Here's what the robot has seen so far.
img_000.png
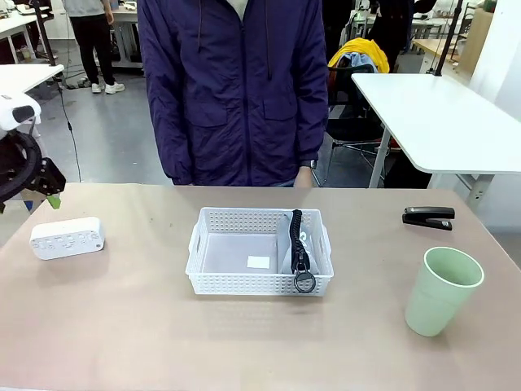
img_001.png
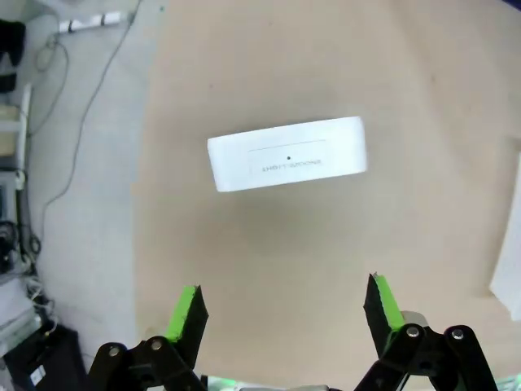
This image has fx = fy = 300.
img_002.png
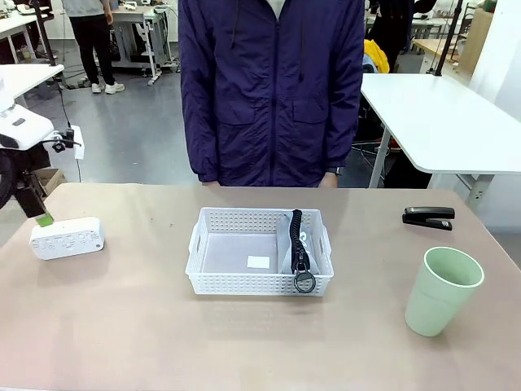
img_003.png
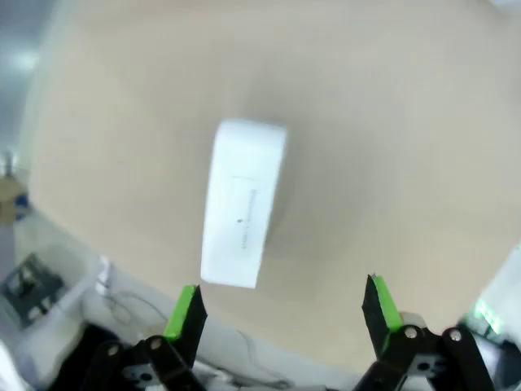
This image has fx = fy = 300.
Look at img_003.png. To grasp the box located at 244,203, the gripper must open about 0.050 meters.
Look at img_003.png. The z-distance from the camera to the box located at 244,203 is 0.215 meters.
